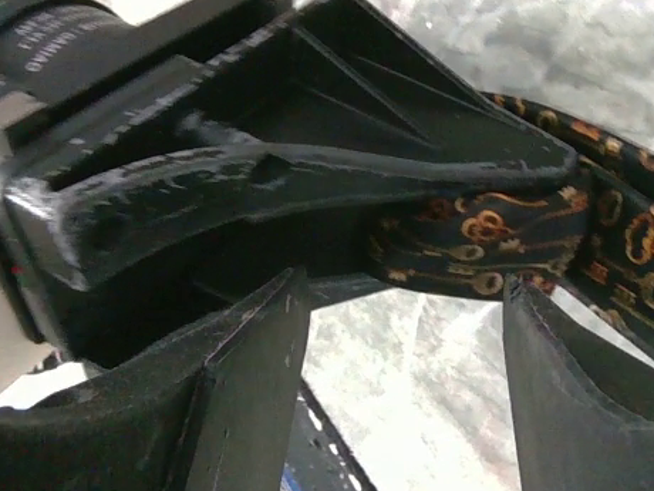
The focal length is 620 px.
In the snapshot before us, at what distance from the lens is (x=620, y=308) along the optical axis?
0.519ft

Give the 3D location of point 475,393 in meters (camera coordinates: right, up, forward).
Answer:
(0.054, -0.054, 0.222)

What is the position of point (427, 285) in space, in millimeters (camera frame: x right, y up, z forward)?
(27, -10, 163)

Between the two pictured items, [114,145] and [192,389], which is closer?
[192,389]

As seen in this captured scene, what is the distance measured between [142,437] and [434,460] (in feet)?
0.674

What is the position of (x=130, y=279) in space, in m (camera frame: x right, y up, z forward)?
(-0.045, -0.008, 0.153)

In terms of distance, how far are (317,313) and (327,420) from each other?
0.057 m

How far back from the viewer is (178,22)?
0.153 m

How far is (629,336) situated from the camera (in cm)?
15.9

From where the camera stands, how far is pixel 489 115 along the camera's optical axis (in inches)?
6.20

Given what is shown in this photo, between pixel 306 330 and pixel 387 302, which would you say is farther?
pixel 387 302

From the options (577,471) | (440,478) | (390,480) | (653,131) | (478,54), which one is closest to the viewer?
(577,471)

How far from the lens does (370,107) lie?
0.155m

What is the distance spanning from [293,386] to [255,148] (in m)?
0.050

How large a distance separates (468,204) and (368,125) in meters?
0.032

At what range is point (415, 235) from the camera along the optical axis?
0.515 feet

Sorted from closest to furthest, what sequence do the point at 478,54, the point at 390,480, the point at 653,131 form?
1. the point at 653,131
2. the point at 478,54
3. the point at 390,480

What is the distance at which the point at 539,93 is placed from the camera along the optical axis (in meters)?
0.174

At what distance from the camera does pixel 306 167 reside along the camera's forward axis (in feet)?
0.439

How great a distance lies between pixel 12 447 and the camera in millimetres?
50

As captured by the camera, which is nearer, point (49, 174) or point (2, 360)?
point (49, 174)

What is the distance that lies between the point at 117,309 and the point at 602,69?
0.448 ft

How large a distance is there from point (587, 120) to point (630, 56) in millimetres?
21
